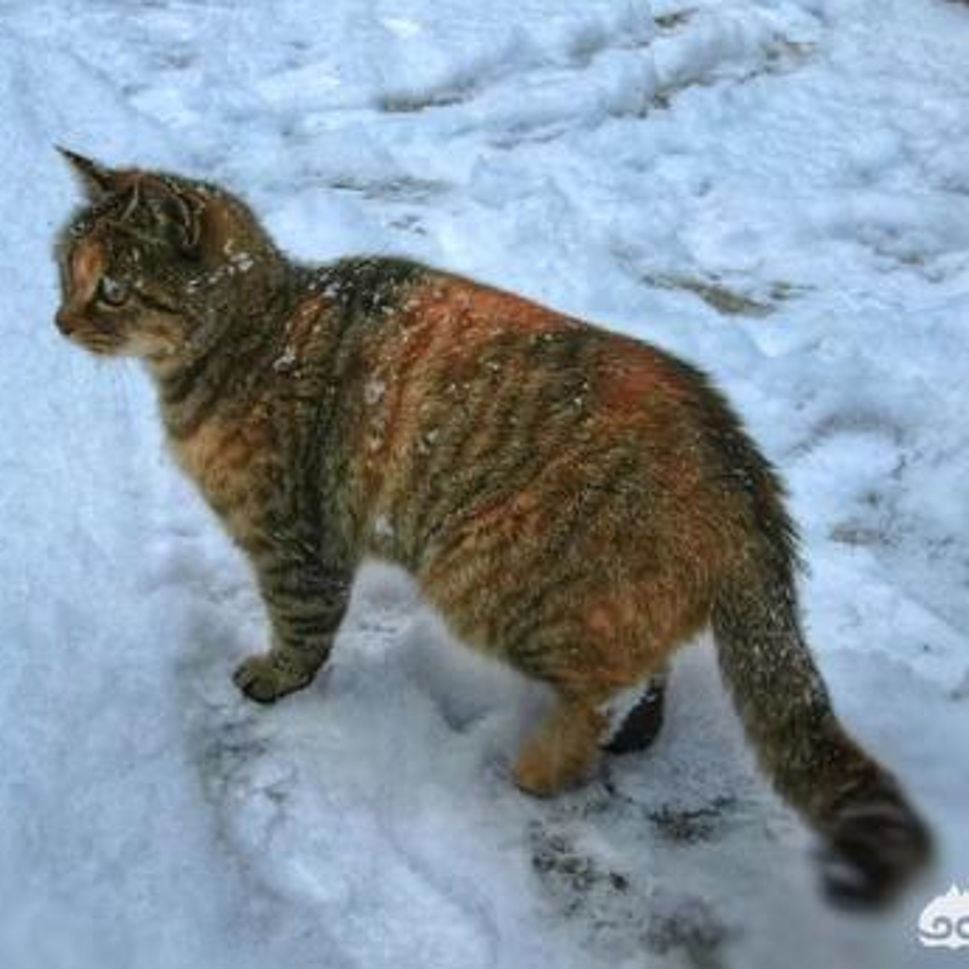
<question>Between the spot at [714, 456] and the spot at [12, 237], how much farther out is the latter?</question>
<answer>Approx. 32.3 centimeters.</answer>
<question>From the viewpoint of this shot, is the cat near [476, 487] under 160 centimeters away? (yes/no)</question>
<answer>Yes.</answer>
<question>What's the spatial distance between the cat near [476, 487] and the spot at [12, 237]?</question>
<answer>Approx. 45.3 centimeters.</answer>
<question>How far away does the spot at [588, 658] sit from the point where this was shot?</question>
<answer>Approx. 63.2 centimeters.</answer>
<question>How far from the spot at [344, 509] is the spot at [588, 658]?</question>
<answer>Approx. 16.0 centimeters.</answer>
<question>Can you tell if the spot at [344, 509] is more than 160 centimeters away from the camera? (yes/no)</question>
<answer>No.</answer>
